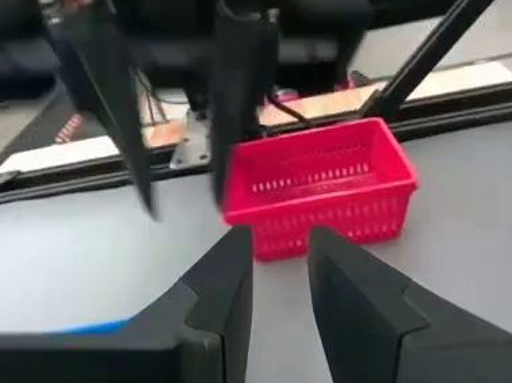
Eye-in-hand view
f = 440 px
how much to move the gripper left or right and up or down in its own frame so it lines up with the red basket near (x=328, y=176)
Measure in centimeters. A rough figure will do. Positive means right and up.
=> [8, -11]
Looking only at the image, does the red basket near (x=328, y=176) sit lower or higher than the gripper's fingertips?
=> higher
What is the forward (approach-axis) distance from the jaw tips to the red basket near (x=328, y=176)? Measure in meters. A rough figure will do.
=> 0.32
